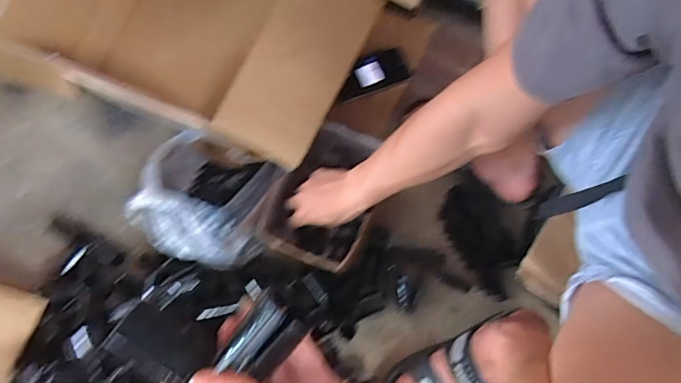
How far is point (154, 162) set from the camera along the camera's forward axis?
75.1cm

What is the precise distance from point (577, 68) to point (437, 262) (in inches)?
17.65

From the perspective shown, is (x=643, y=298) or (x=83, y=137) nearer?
(x=643, y=298)

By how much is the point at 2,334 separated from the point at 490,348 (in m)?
0.690

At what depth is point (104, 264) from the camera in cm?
76.3

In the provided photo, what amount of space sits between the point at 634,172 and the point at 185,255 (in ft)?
1.835

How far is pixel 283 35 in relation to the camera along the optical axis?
673 millimetres

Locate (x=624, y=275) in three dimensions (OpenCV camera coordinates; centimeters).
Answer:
(29.7, 8.8, 49.9)

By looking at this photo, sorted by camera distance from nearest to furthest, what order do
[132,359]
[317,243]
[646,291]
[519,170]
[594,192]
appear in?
[646,291], [594,192], [132,359], [519,170], [317,243]

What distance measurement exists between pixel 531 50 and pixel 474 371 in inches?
17.58

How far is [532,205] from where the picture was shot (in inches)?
30.60

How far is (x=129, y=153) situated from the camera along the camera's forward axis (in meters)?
0.843

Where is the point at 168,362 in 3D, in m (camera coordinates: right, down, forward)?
(-0.233, 0.232, 0.647)

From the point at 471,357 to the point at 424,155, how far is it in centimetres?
30.3

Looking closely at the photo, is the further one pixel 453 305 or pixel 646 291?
pixel 453 305

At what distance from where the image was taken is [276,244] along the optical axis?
689 millimetres

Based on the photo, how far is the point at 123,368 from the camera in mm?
637

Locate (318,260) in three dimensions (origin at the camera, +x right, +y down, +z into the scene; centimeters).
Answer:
(-3.2, 10.1, 69.0)

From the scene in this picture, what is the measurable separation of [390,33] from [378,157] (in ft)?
1.222

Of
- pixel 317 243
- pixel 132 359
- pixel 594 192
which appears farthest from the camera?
pixel 317 243

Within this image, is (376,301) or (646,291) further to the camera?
(376,301)

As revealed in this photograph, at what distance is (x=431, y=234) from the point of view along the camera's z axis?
78.6 cm

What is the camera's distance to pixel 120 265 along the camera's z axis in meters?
0.772
